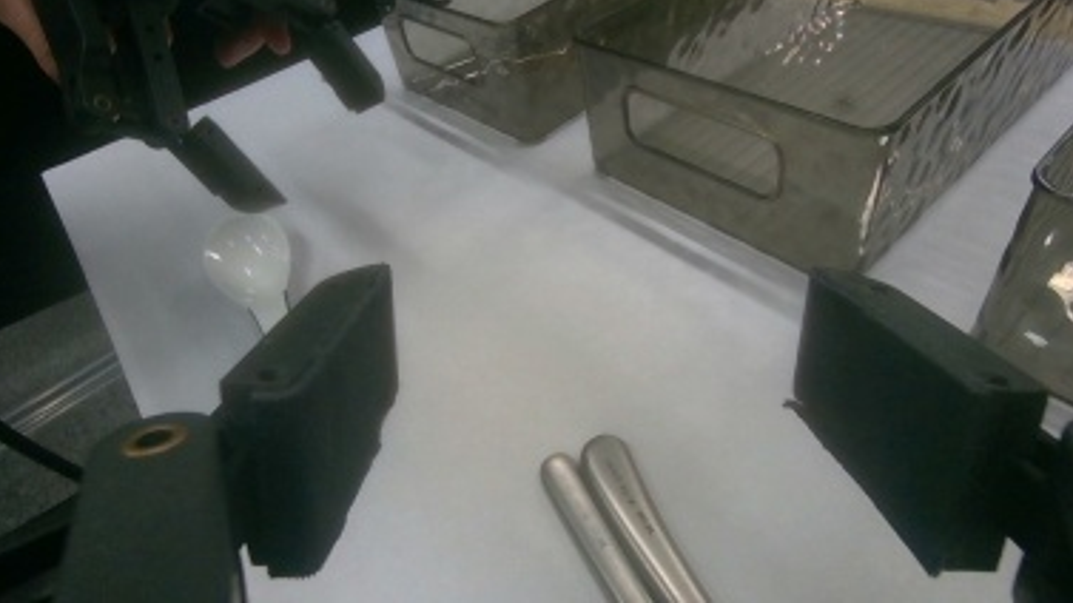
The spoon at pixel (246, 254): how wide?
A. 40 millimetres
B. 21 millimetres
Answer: A.
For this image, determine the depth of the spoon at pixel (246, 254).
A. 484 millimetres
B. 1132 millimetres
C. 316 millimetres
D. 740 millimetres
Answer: C.
